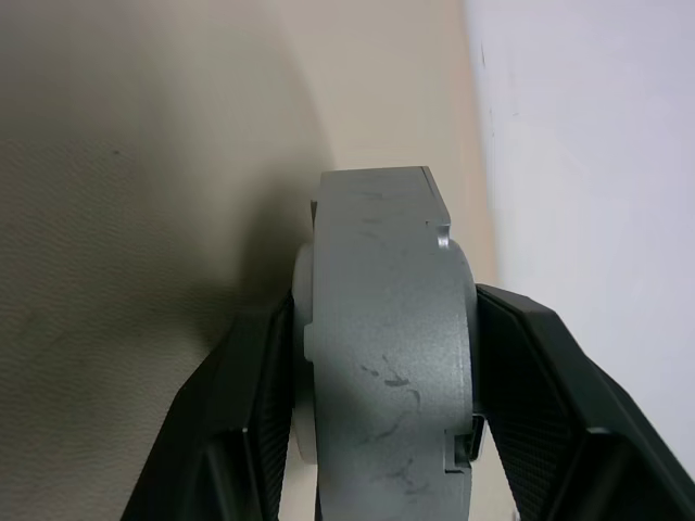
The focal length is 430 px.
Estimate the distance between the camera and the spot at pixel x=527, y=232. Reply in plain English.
In this image, the depth of the spot at pixel x=527, y=232 is roughly 46.5cm.
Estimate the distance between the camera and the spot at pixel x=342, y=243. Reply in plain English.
In this image, the depth of the spot at pixel x=342, y=243 is roughly 8.4cm.
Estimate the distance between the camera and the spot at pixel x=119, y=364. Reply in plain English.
In this image, the depth of the spot at pixel x=119, y=364 is roughly 8.2cm.
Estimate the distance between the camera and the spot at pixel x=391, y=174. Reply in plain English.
In this image, the depth of the spot at pixel x=391, y=174 is roughly 10.8cm.
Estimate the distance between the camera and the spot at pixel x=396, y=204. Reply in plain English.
In this image, the depth of the spot at pixel x=396, y=204 is roughly 9.4cm.
